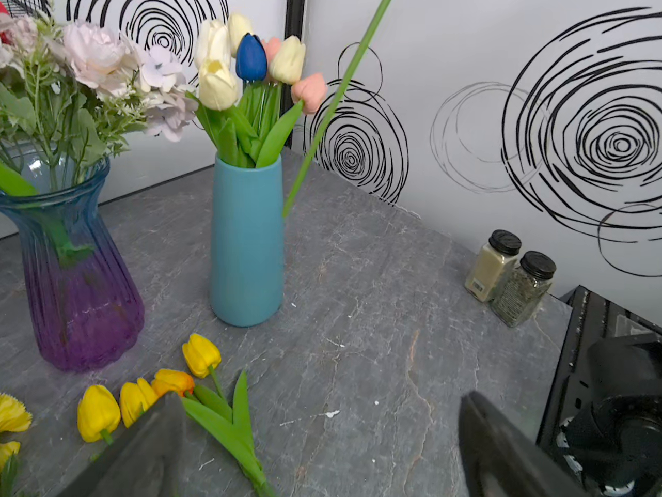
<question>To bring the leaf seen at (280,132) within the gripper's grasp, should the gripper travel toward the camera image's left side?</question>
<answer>Yes</answer>
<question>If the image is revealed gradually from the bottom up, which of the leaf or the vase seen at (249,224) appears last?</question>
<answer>The leaf</answer>
